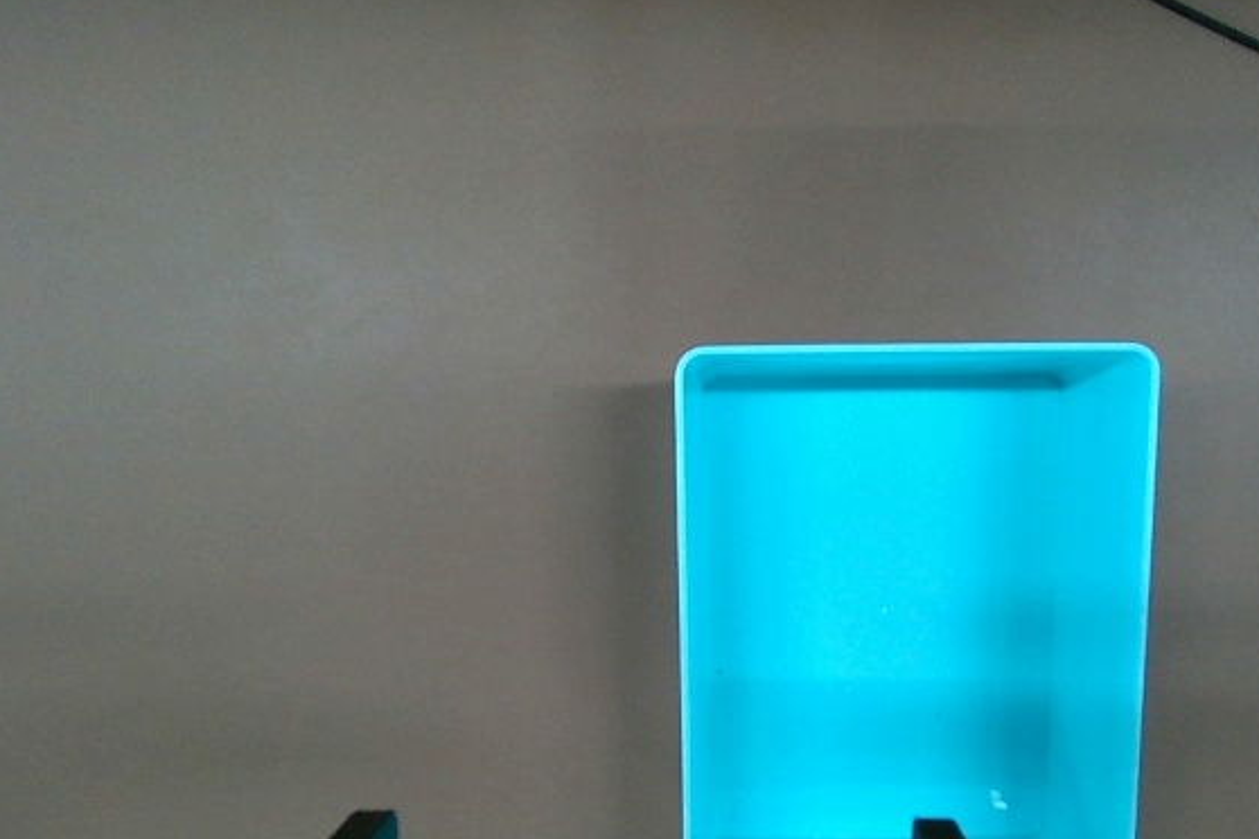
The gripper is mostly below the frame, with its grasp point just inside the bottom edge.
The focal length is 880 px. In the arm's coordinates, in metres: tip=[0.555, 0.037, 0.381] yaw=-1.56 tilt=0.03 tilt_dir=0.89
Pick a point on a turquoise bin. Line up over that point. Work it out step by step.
Turquoise bin: pixel (919, 519)
Spot straight below the gripper: (712, 554)
Gap right in the image: about 0.128 m
Gap up in the image: about 0.021 m
Image right, in the arm's axes = (cos(yaw), sin(yaw)) = (cos(-1.56), sin(-1.56)) = (0.011, -1.000)
Image up, in the arm's axes = (-sin(yaw), cos(yaw)) = (1.000, 0.011)
Move = gap right * image right + gap up * image up = 0.128 * (0.011, -1.000) + 0.021 * (1.000, 0.011) = (0.022, -0.128) m
Goal = tip + move = (0.555, 0.037) + (0.022, -0.128) = (0.577, -0.091) m
Distance to move = sqrt(0.022^2 + (-0.128)^2) = 0.130 m
Lined up already (within 0.02 m)? 0.130 >= 0.02, so no
